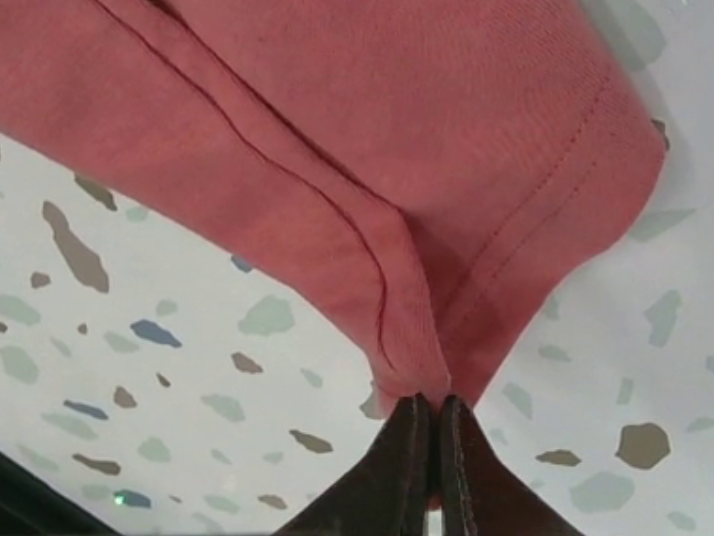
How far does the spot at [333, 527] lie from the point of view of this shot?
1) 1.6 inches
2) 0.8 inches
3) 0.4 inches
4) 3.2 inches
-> 4) 3.2 inches
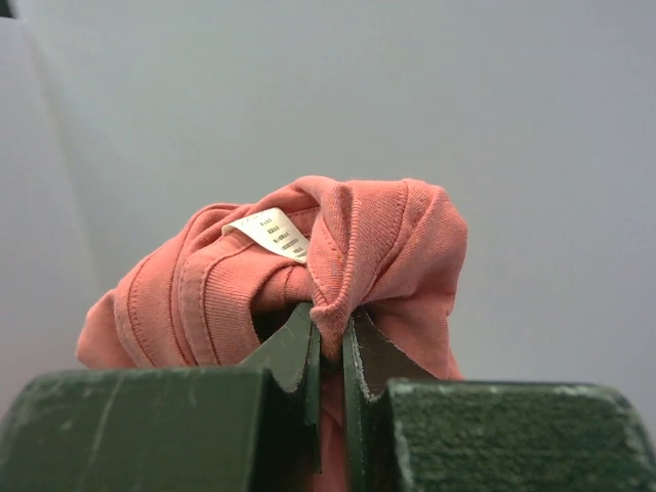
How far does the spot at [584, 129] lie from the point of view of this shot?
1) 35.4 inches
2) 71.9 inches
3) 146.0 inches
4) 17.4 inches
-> 4) 17.4 inches
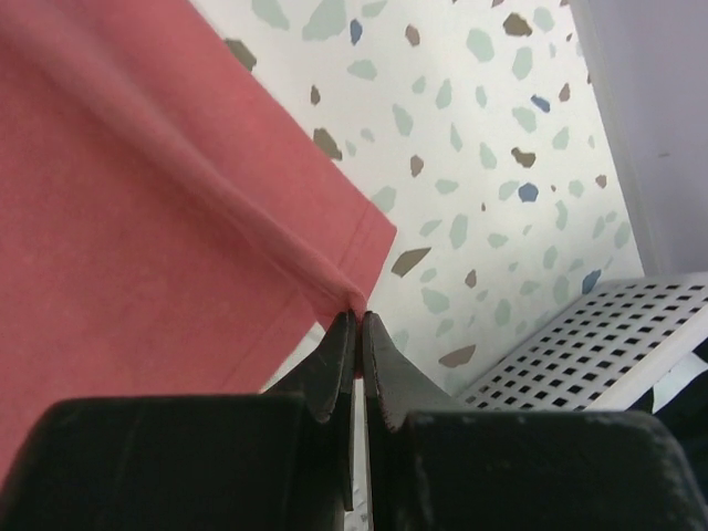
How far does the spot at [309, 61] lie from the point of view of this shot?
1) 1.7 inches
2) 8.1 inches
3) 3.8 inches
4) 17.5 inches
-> 2) 8.1 inches
